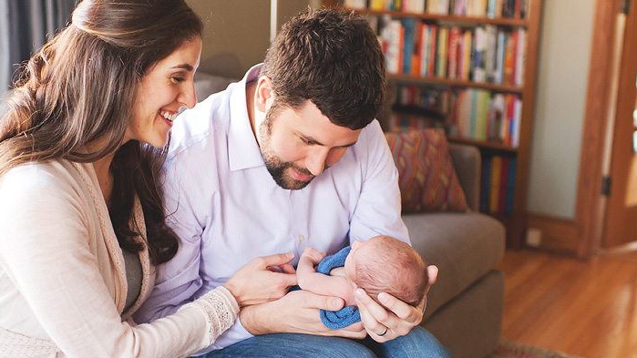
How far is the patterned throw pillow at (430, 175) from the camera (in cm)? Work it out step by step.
Edges: (417, 129), (435, 211)
Physical span ~ 28.3 cm
Span in the image = sqrt((435 - 417)**2 + (211 - 129)**2) = 84 px
Focal length ~ 790 px
Distance from the camera = focal length * physical span / span in the image = 790 * 28.3 / 84 = 266.2 cm
